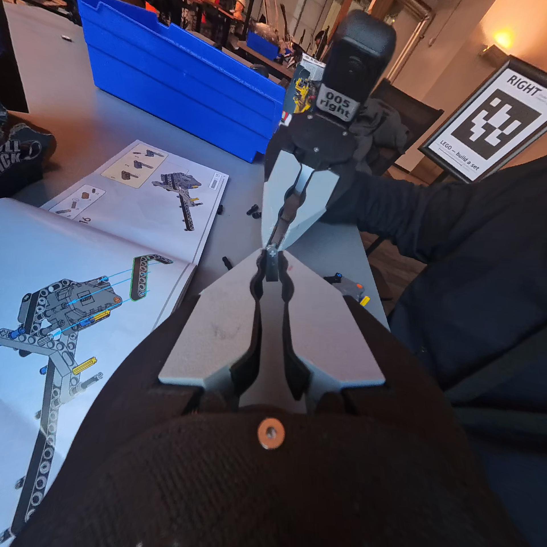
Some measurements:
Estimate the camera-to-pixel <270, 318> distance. about 8.3in
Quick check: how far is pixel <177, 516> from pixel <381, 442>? about 1.6in
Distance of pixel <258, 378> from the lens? about 6.7in
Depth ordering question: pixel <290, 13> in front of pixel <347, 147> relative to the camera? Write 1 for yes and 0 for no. 0
